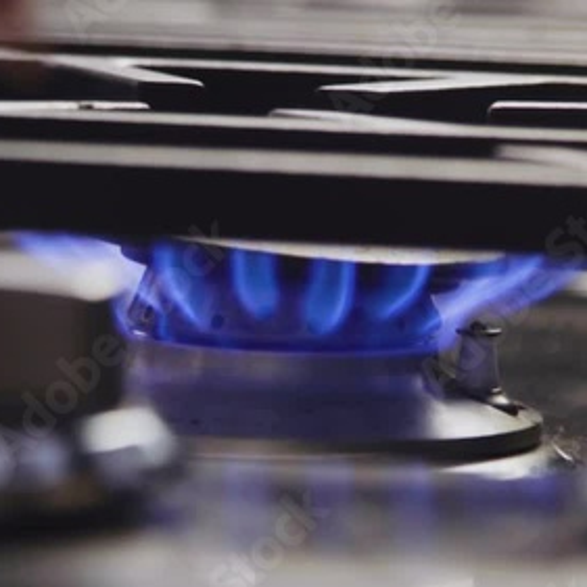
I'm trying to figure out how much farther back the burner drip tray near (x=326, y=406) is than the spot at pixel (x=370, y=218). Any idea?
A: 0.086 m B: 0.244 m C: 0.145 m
A

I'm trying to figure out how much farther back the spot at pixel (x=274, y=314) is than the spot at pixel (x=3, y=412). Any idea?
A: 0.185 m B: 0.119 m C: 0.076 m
C

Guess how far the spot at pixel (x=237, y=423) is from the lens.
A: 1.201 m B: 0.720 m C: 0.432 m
C

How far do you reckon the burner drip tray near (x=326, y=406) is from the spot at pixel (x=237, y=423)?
0.019 m

